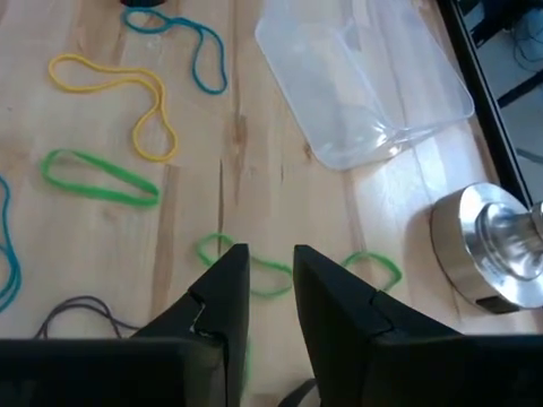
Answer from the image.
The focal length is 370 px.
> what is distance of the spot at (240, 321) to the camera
69 millimeters.
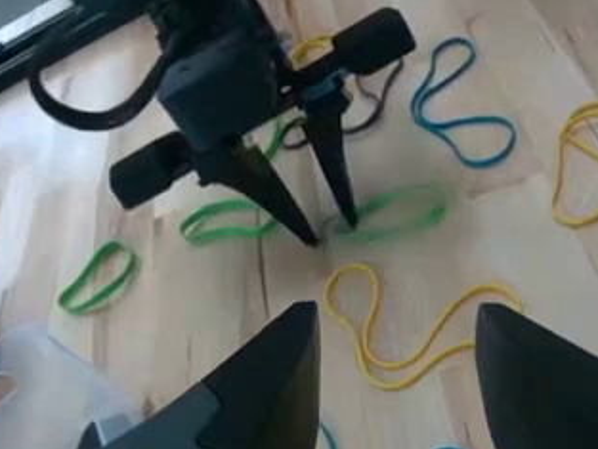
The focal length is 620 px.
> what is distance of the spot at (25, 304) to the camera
486 millimeters.
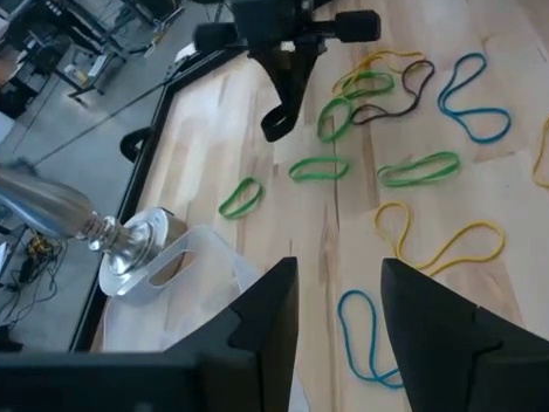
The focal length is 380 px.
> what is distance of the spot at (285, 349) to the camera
80 millimeters.
